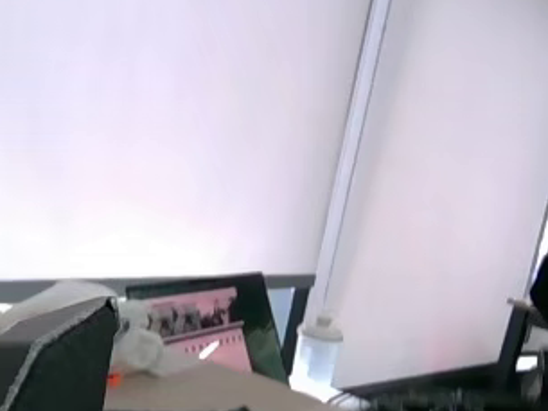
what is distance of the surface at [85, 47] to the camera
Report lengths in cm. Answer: 96.7 centimeters
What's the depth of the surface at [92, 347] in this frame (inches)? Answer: 3.7 inches
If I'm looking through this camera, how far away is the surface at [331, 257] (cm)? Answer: 145.3 centimeters
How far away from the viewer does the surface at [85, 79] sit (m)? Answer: 0.970 meters
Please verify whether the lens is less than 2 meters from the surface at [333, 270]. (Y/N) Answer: Y
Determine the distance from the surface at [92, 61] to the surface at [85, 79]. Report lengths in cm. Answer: 2.7 centimeters
